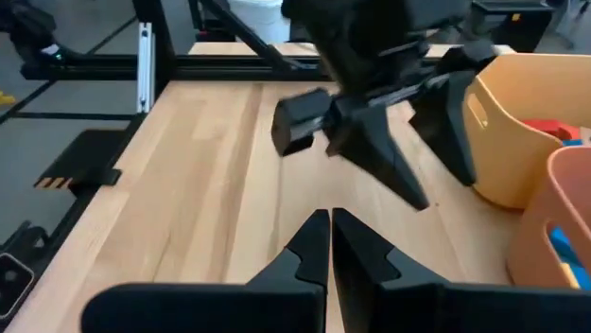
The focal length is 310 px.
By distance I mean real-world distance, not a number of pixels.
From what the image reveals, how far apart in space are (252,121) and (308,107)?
31.5cm

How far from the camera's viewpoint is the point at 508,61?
1.271 ft

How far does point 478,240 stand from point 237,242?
25.8 cm

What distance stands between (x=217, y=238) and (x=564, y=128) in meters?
0.473

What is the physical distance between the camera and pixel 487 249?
31.7 centimetres

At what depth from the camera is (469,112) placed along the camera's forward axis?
37.4 cm

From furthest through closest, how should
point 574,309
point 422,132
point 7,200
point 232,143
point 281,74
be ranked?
1. point 7,200
2. point 281,74
3. point 232,143
4. point 422,132
5. point 574,309

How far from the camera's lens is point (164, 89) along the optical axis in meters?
0.570

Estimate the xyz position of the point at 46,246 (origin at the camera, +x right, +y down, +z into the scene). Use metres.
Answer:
(-0.262, 0.084, 0.325)

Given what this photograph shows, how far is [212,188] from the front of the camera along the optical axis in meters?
0.386

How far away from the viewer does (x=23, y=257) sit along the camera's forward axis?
28.9 cm

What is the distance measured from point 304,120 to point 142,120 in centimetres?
40.2

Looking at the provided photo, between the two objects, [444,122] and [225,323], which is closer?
[225,323]

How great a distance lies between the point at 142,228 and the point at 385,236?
10.53 inches

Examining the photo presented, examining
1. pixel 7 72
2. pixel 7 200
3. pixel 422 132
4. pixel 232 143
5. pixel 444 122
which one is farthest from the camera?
pixel 7 72

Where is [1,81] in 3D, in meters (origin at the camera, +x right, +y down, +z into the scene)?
(-2.153, -0.619, 2.277)

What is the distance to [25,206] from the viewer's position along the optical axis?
1.417 meters

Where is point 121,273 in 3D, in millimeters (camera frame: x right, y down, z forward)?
(-171, 106, 303)

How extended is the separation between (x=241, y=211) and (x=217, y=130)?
16.7cm

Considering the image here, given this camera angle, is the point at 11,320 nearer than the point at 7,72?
Yes

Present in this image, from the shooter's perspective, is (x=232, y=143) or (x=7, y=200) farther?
(x=7, y=200)

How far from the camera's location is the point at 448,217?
348 millimetres

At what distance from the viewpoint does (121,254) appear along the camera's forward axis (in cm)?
31.9
